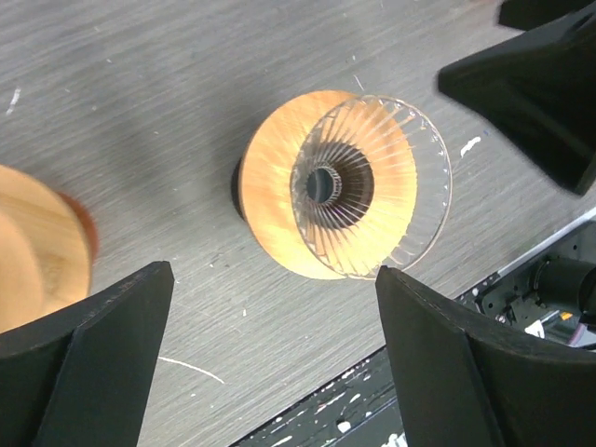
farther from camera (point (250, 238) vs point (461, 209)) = Point (461, 209)
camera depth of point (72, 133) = 13.0 inches
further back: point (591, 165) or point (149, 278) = Point (591, 165)
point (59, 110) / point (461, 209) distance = 16.5 inches
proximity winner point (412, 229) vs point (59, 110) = Point (412, 229)
